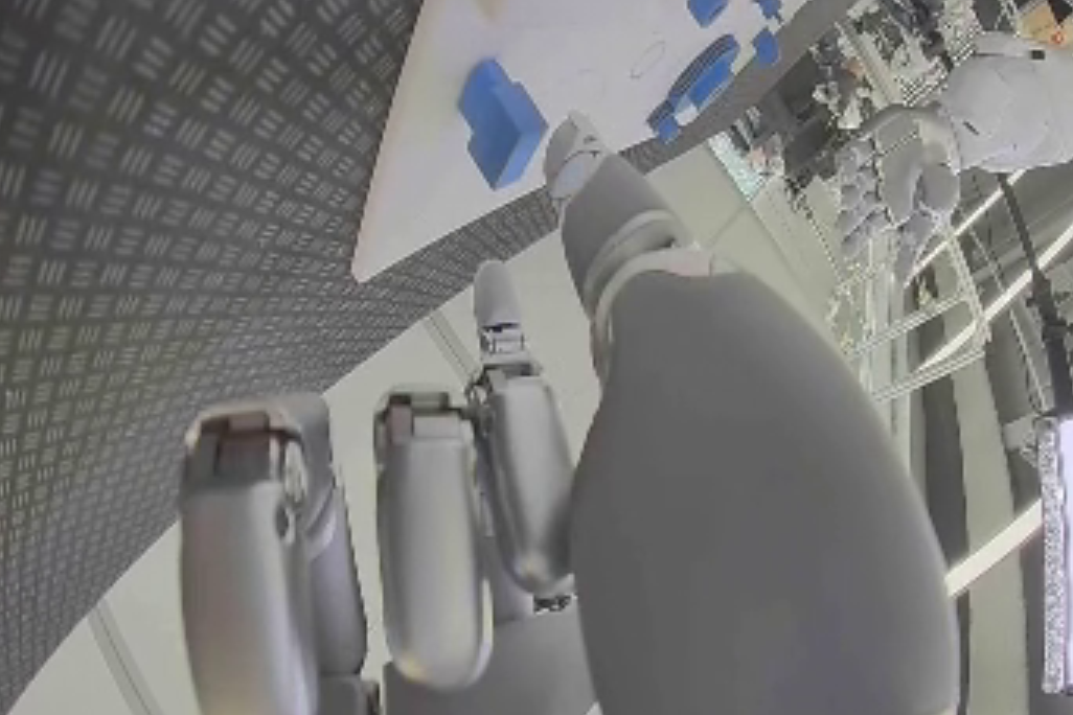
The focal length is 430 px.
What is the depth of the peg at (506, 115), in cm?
12.6
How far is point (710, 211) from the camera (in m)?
1.41
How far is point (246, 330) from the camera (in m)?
0.13
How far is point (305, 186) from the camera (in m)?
0.11
